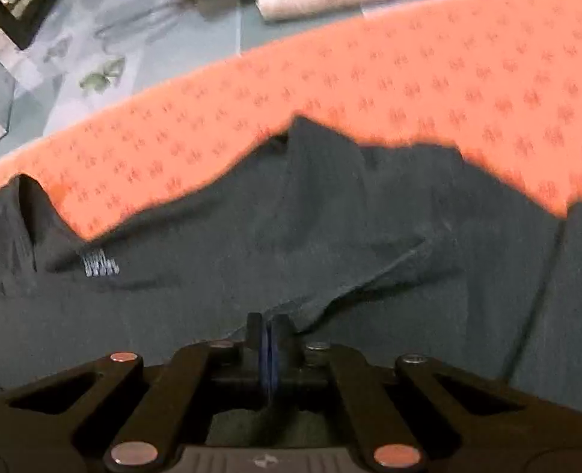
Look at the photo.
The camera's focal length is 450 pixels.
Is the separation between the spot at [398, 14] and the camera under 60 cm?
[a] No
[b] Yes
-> b
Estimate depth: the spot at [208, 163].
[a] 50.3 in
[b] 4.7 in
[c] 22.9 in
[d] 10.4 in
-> d
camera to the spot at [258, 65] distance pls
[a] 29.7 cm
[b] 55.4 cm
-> a
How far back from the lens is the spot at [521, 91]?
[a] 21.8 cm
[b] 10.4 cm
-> a
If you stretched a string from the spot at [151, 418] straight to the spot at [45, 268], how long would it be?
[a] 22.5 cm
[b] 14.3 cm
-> a
